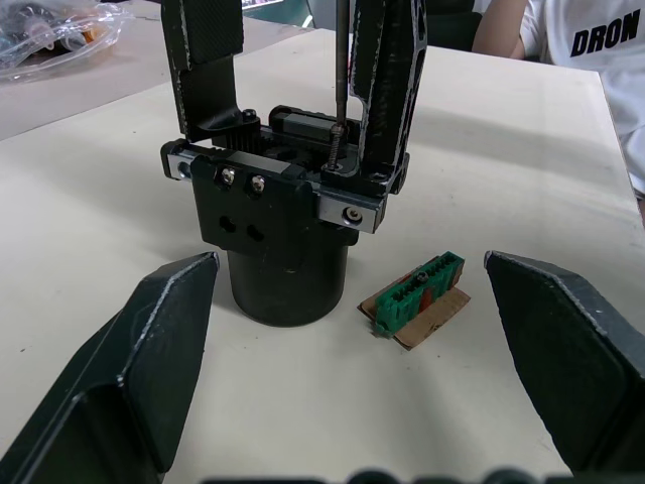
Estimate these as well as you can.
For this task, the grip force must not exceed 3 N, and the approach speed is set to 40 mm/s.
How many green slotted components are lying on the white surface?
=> There is one green slotted component on the white surface.
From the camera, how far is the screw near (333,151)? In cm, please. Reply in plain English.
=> The depth is 12.0 cm.
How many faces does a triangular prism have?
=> A triangular prism has five faces.
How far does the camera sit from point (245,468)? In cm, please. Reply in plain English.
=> 11.2 cm from the camera.
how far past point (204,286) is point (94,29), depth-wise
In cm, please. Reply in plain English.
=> Just about 31.0 cm.
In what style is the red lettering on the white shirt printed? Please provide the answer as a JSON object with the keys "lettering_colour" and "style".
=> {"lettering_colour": "black, not red", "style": "bold capital letters"}
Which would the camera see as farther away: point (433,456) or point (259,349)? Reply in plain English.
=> Probably point (259,349).
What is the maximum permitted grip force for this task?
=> 3 N
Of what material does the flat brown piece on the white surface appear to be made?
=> Apparently cardboard
